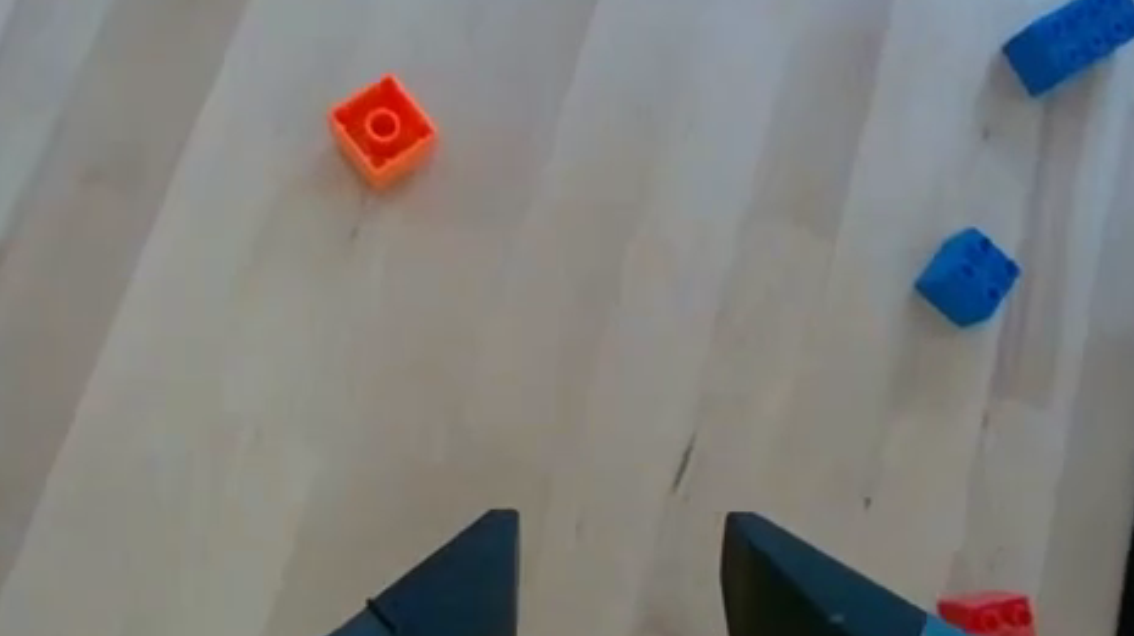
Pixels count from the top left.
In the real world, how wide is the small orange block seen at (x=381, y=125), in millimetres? 36
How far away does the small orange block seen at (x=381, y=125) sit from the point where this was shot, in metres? 0.325
